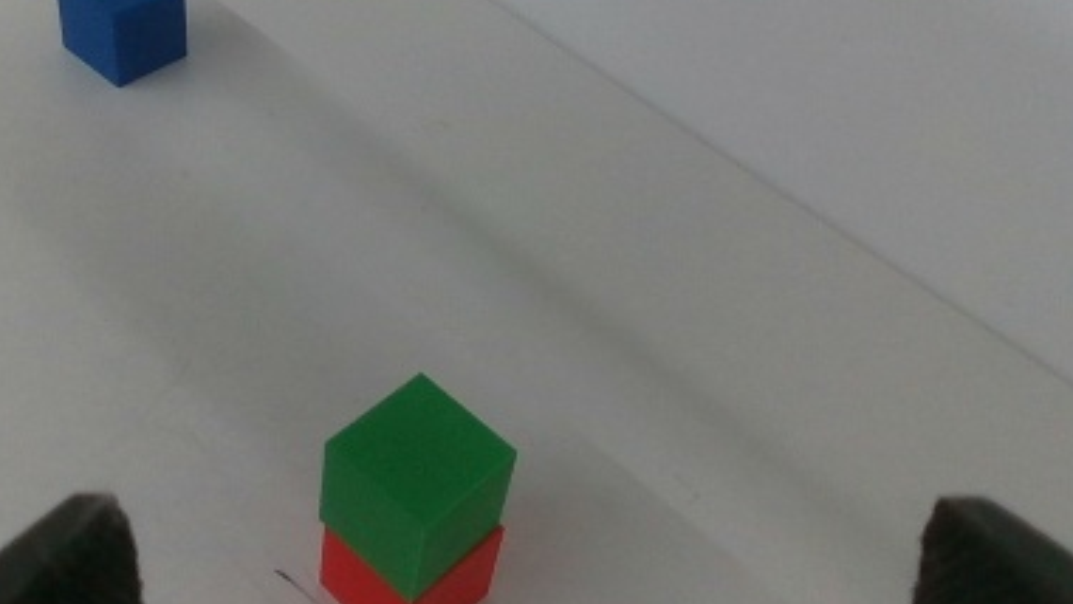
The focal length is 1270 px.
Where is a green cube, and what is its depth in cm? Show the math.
Location: (419, 467)
Edges: (351, 544), (475, 421)
Apparent size = √((475 - 351)² + (544 - 421)²) = 175 px
Actual size ≈ 6.5 cm
Distance from the camera = focal length × actual size / apparent size = 1270 × 6.5 / 175 = 47.2 cm
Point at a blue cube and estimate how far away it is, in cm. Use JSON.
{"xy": [122, 26], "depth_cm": 70.3}
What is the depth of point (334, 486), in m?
0.461
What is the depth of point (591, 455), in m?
0.591
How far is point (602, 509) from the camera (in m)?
0.571
